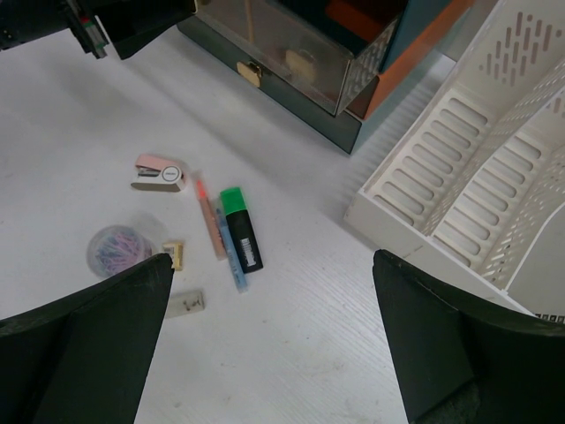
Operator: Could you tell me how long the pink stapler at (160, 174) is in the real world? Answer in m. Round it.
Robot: 0.06 metres
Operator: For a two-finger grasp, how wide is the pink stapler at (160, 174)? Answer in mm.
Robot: 40 millimetres
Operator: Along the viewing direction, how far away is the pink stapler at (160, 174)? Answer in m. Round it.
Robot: 0.42 metres
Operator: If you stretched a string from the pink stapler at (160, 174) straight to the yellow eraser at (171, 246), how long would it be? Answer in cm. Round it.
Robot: 9 centimetres
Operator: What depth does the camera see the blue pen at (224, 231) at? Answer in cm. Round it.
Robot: 42 centimetres
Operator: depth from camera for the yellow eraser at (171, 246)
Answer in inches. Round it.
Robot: 16 inches
